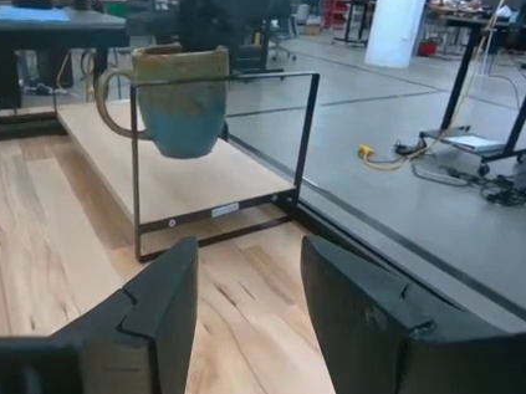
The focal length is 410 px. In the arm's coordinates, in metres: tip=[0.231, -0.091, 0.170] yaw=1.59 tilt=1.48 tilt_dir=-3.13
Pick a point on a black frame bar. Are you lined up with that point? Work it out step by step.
Black frame bar: at (286, 198)
Going straight down, the gripper lands: below the image
Gap right in the image ≈ 0.095 m
Gap up in the image ≈ 0.342 m
Image right, in the arm's axes = (cos(yaw), sin(yaw)) = (cos(1.59), sin(1.59)) = (-0.019, 1.000)
Image up, in the arm's axes = (-sin(yaw), cos(yaw)) = (-1.000, -0.019)
Move = gap right × image right + gap up × image up = 0.095 × (-0.019, 1.000) + 0.342 × (-1.000, -0.019) = (-0.344, 0.089) m
Target = tip + move = (0.231, -0.091) + (-0.344, 0.089) = (-0.113, -0.002) m
Length of the move = √((-0.344)² + 0.089²) = 0.355 m
Lined up (within 0.02 m)? 0.355 ≥ 0.02, so no
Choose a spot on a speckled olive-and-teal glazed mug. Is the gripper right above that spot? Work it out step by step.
Speckled olive-and-teal glazed mug: at (183, 108)
Going straight down, the gripper lands: below the image
Gap right in the image ≈ -0.036 m
Gap up in the image ≈ 0.320 m
Image right, in the arm's axes = (cos(yaw), sin(yaw)) = (cos(1.59), sin(1.59)) = (-0.019, 1.000)
Image up, in the arm's axes = (-sin(yaw), cos(yaw)) = (-1.000, -0.019)
Move = gap right × image right + gap up × image up = -0.036 × (-0.019, 1.000) + 0.320 × (-1.000, -0.019) = (-0.319, -0.042) m
Target = tip + move = (0.231, -0.091) + (-0.319, -0.042) = (-0.088, -0.133) m
Length of the move = √((-0.319)² + (-0.042)²) = 0.322 m
Lined up (within 0.02 m)? 0.322 ≥ 0.02, so no
